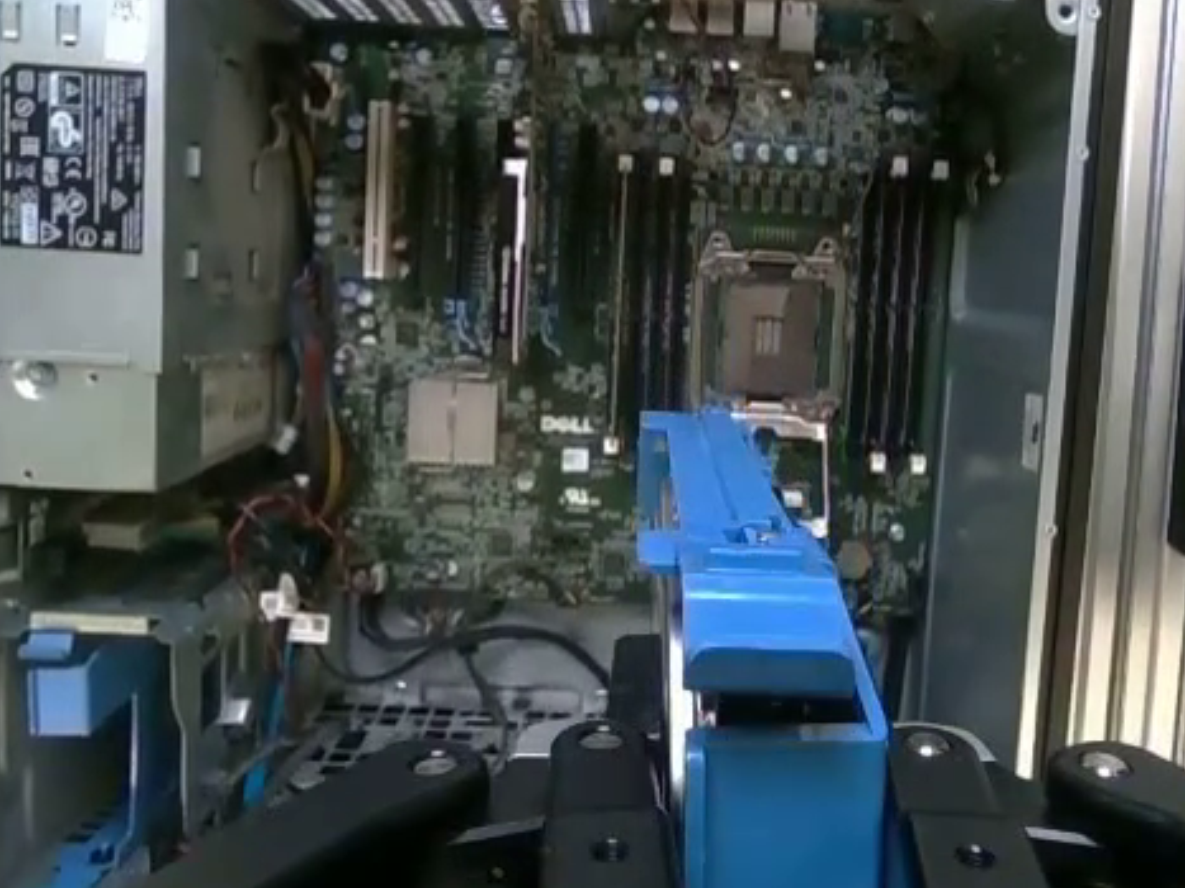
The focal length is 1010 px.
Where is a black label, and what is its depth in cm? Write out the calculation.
Pixel: (72, 120)
Endpoints: (73, 69), (73, 249)
Apparent size = 249 - 69 = 180 px
Actual size ≈ 6.3 cm
Distance from the camera = focal length · actual size / apparent size = 1010 · 6.3 / 180 = 35.4 cm
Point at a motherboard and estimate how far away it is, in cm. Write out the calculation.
Pixel: (574, 239)
Endpoints: (336, 318), (927, 318)
Apparent size = 927 - 336 = 591 px
Actual size ≈ 30.0 cm
Distance from the camera = focal length · actual size / apparent size = 1010 · 30.0 / 591 = 51.3 cm
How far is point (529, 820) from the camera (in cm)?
11.1
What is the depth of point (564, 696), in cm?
54.2
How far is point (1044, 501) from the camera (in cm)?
37.9
